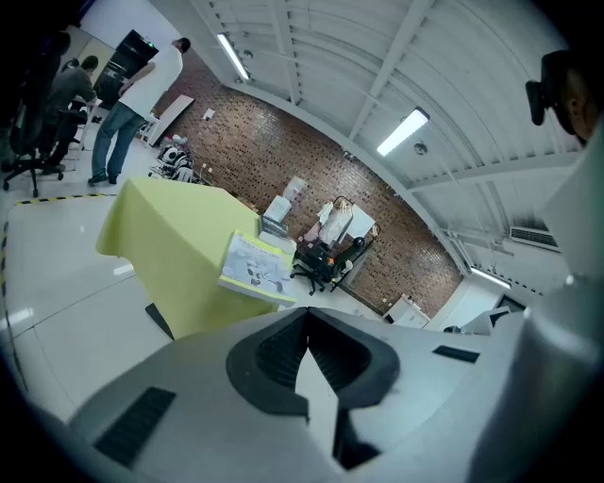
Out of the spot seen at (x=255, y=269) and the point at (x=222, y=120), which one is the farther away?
The point at (x=222, y=120).
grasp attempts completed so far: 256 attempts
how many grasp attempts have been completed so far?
256 grasp attempts have been completed so far.
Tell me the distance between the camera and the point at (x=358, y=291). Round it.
3.1 m.
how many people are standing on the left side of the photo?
there's one person standing on the left.
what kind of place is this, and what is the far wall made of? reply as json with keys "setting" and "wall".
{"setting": "indoor workspace", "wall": "brick"}
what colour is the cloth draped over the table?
the cloth is yellow-green.
